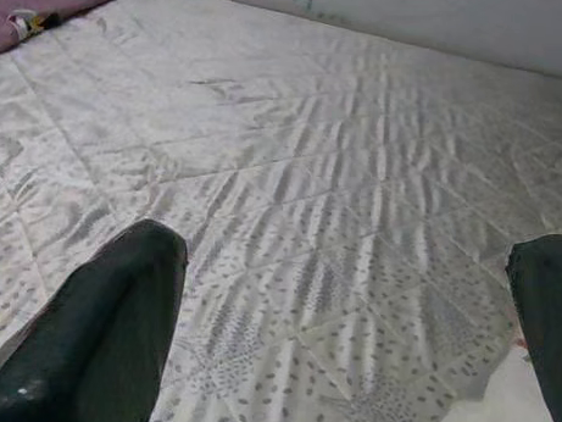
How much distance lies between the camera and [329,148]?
0.81 m

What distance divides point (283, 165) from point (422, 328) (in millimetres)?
332

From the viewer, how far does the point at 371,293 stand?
1.840 ft

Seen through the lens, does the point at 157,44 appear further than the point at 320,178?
Yes

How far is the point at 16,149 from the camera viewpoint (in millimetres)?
693

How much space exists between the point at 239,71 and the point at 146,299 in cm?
96.9

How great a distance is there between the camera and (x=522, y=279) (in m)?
0.10

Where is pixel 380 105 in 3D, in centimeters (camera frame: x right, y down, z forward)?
(19.6, -20.6, 97.3)

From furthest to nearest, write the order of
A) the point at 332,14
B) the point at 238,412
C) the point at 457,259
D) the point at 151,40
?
1. the point at 332,14
2. the point at 151,40
3. the point at 457,259
4. the point at 238,412

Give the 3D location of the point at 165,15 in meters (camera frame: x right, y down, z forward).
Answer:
(-0.271, -0.458, 1.197)

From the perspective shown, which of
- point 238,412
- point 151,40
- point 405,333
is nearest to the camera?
point 238,412

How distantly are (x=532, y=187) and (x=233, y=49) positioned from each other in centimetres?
67.0

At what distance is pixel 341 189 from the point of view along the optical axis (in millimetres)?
719

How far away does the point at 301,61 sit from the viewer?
1095mm

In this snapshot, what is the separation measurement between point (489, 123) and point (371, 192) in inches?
16.36

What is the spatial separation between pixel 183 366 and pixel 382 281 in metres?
0.25

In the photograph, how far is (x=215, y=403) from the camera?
1.403 feet

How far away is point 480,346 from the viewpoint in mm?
520

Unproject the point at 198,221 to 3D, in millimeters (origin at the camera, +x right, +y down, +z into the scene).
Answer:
(-102, 14, 619)

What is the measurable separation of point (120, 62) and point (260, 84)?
264mm

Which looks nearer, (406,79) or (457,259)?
(457,259)

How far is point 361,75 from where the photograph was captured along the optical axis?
1085 mm

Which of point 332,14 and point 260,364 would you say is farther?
point 332,14
